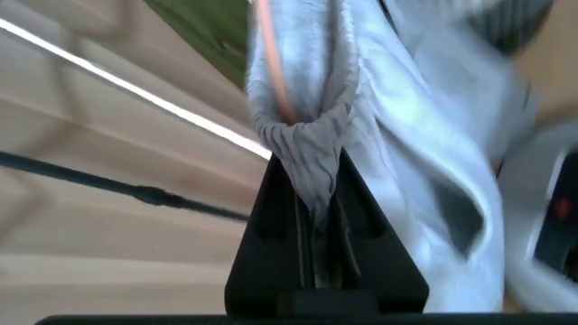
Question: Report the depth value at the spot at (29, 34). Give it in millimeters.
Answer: 429

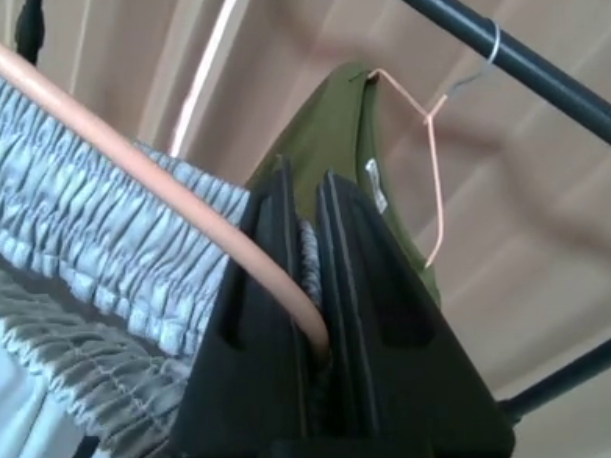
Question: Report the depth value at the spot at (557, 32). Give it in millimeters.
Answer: 446

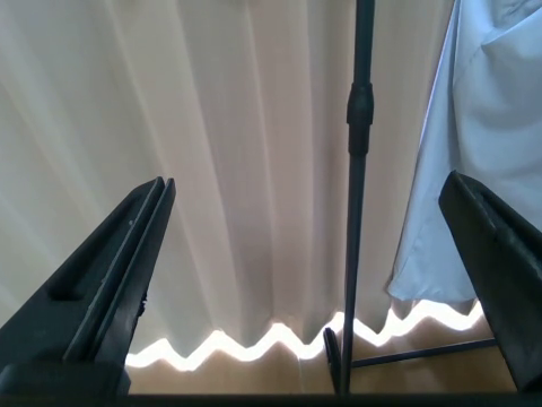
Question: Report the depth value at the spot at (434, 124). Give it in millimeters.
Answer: 524

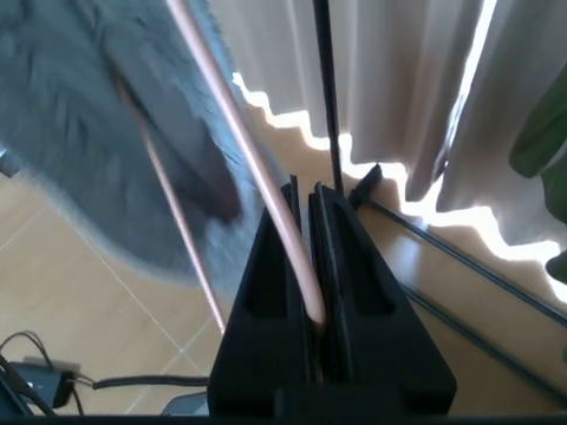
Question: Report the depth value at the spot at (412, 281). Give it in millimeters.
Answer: 1017

